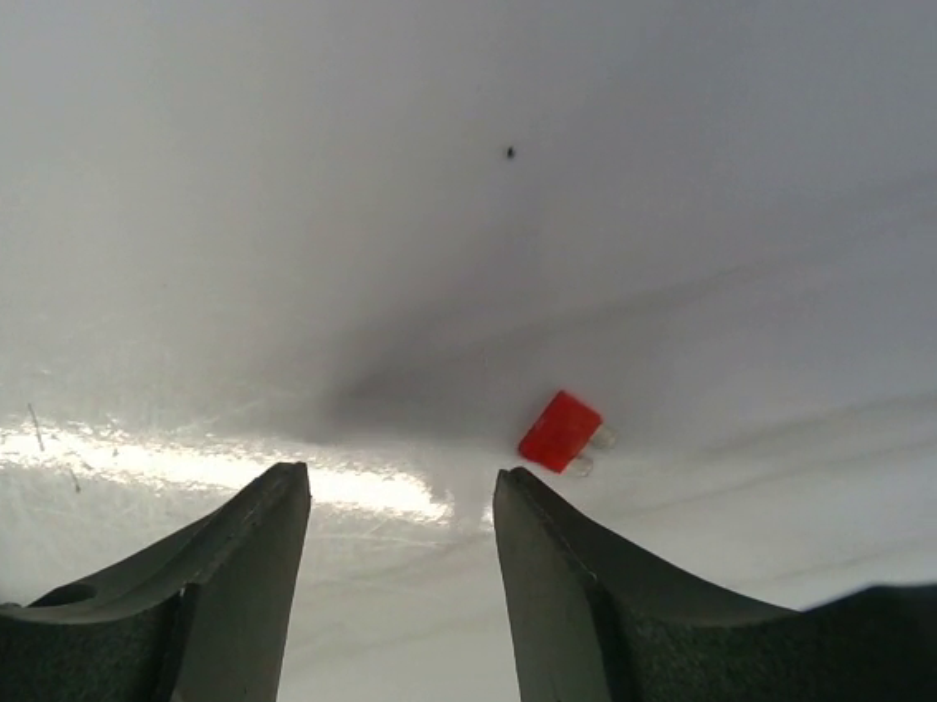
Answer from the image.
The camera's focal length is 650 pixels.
fingertips to the small red fuse ... 1.8 inches.
